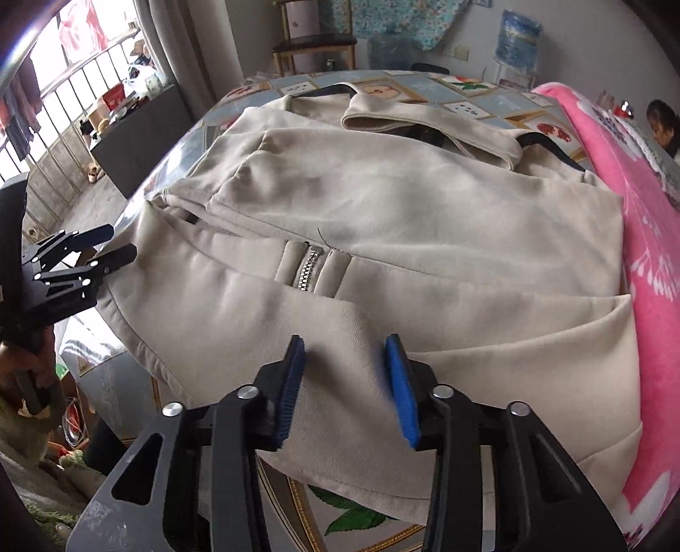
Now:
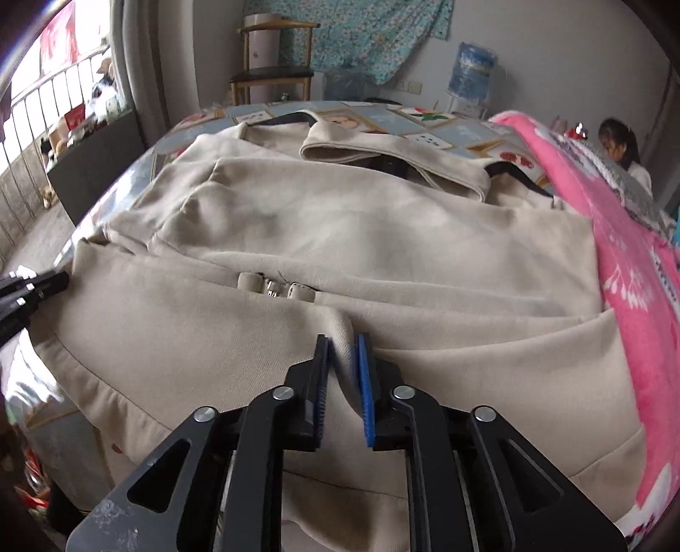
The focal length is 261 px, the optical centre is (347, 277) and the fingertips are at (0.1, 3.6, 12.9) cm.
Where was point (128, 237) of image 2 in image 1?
[187, 200]
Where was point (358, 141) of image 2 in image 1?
[395, 112]
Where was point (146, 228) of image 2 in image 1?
[204, 192]
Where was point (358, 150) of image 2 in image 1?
[394, 119]
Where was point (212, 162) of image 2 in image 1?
[261, 133]
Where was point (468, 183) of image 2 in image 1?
[498, 152]
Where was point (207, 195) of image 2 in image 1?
[258, 162]
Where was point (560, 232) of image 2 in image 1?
[587, 206]
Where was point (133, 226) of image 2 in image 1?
[191, 191]
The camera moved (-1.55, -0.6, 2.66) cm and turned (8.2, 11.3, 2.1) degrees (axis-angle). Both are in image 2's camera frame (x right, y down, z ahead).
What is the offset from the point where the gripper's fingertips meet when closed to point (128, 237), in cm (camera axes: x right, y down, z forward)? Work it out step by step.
Same point in image 1: (187, 200)
Lens distortion: too large to triangulate
Depth by eye ≈ 14.8 cm
Right of the camera ≈ -17.1 cm
Down from the camera ≈ -3.1 cm
From the fingertips = (right, down, depth) - fingertips = (-17.1, -3.1, 14.8) - (0.1, 3.6, 12.9) = (-17.2, -6.7, 1.9) cm
If I closed now, would that point be between the fingertips? no
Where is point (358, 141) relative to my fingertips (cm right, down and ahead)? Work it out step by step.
Same point in image 1: (395, 112)
Lens distortion: too large to triangulate
Depth by eye ≈ 23.6 cm
Right of the camera ≈ 1.1 cm
Down from the camera ≈ -13.7 cm
From the fingertips = (right, down, depth) - fingertips = (1.1, -13.7, 23.6) - (0.1, 3.6, 12.9) = (1.0, -17.3, 10.7) cm
If I closed now, would that point be between the fingertips? no
